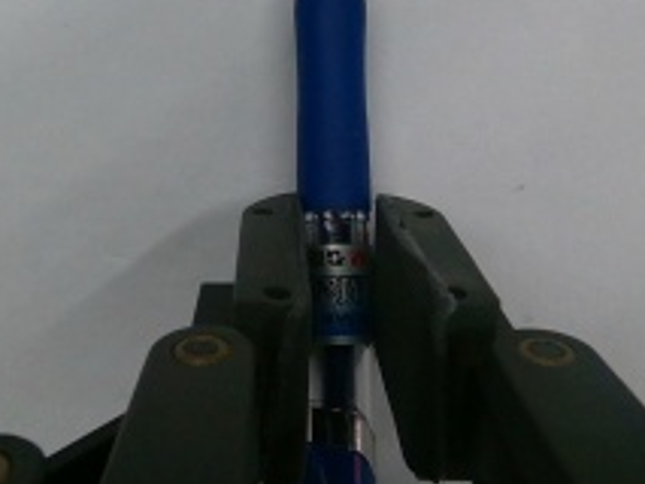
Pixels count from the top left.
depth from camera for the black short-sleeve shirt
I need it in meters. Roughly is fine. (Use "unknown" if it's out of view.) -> unknown
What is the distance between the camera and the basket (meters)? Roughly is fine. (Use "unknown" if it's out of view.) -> unknown
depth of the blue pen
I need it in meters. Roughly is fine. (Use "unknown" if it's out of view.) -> That's 0.09 m.
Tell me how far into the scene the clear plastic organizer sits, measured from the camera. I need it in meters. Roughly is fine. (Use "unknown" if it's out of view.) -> unknown
